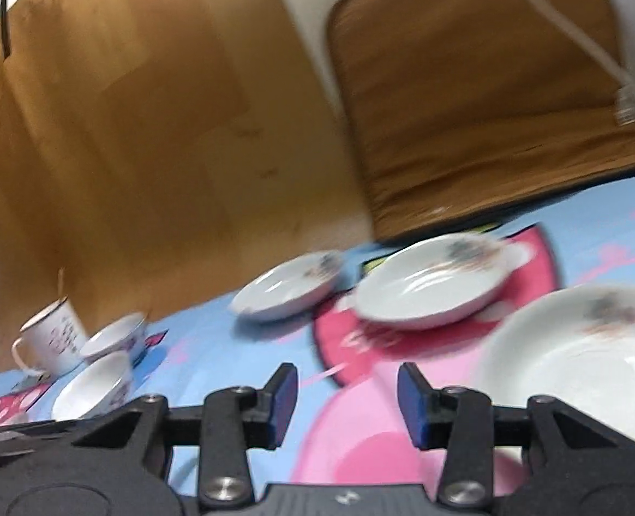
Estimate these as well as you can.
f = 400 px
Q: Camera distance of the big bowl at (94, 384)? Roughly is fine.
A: About 13 inches.
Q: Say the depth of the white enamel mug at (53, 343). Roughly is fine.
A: About 18 inches.
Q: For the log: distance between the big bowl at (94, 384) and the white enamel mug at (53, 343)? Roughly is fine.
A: About 8 inches.
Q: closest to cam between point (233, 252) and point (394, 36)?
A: Point (394, 36).
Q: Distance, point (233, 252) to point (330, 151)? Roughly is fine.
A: About 7 inches.
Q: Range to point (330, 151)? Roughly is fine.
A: About 19 inches.
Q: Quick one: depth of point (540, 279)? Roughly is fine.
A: About 9 inches.
